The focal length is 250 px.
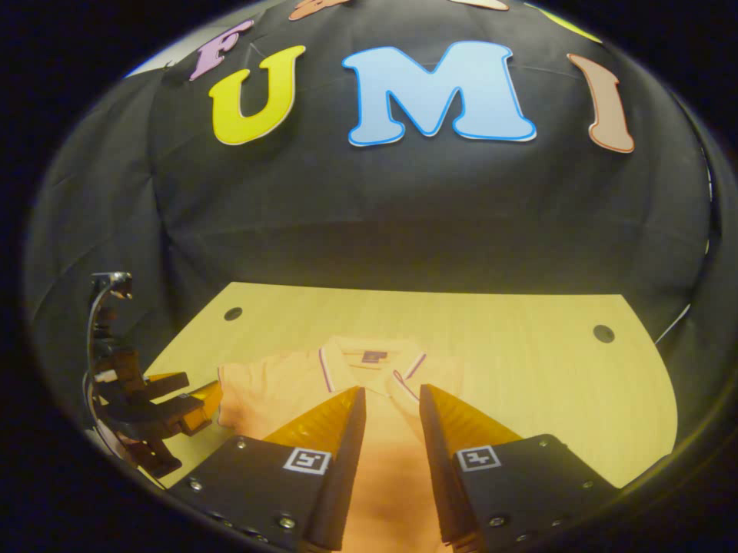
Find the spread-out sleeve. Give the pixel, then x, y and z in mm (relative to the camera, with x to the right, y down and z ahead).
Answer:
(244, 395), at (-205, 213, 316)

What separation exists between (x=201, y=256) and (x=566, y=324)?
0.997 m

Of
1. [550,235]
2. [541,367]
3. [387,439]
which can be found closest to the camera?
[387,439]

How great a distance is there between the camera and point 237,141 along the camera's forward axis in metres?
0.459

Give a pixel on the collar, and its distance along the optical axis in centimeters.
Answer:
(371, 361), 36.7 centimeters

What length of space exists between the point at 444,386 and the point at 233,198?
2.222 ft

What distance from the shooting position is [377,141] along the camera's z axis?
0.408 metres

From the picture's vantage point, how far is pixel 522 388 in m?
0.266

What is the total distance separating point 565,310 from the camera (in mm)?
388

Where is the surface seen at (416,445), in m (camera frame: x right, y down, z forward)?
(0.050, 0.227, 0.224)

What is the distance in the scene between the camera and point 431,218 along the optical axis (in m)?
0.454

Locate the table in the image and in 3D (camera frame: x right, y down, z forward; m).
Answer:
(513,361), at (0.226, 0.153, 0.319)

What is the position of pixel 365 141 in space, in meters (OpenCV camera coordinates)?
(-0.013, -0.297, 0.414)

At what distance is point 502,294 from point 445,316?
163 mm

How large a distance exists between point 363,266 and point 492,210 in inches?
12.15

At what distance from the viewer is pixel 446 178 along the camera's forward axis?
0.406 metres

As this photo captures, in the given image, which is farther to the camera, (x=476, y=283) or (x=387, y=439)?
(x=476, y=283)

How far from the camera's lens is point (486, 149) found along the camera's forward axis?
0.352m

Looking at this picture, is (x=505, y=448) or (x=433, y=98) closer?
(x=505, y=448)

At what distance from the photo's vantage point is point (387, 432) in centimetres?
24.7
